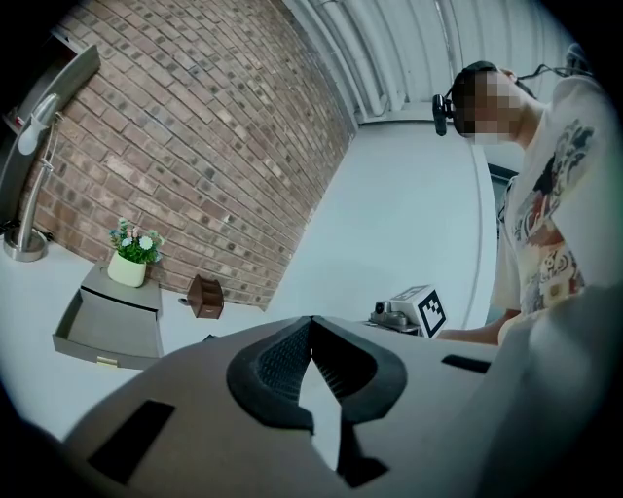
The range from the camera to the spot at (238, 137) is 539 mm.
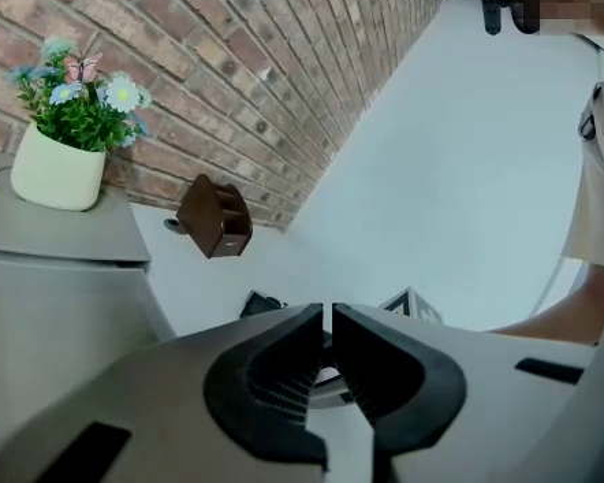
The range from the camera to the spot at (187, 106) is 338 mm.
